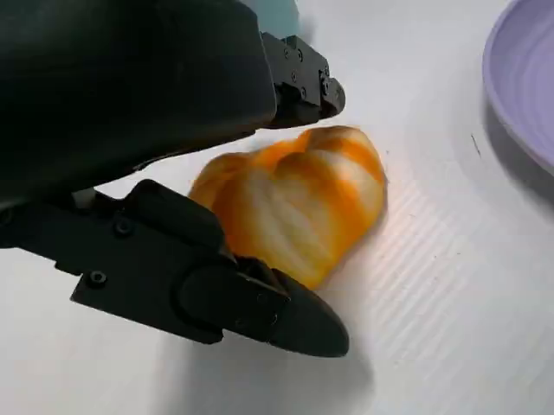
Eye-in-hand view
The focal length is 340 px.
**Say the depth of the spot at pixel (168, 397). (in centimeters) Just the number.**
16.4

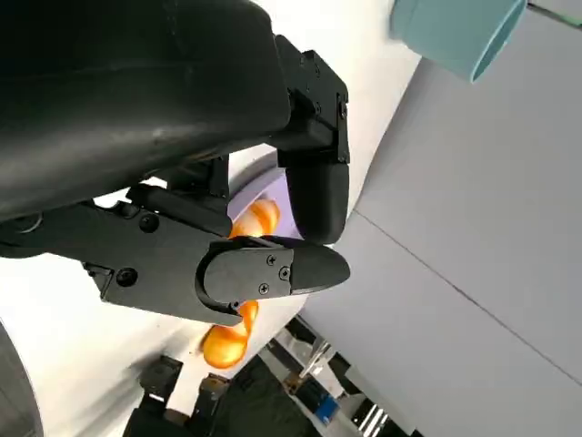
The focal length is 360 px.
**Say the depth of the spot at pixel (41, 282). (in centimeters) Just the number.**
20.2

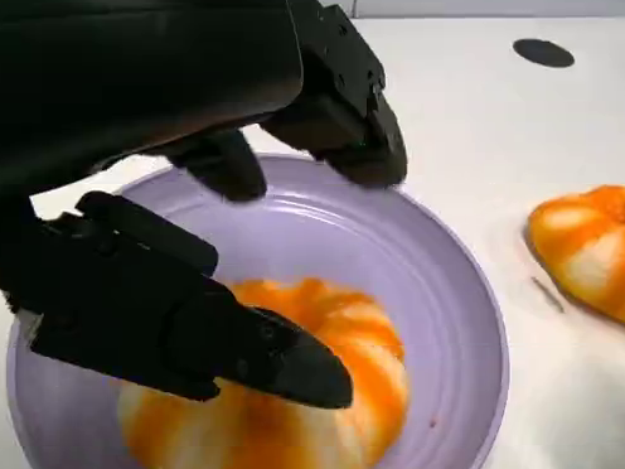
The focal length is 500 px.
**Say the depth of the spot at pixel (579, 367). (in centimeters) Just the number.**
21.8

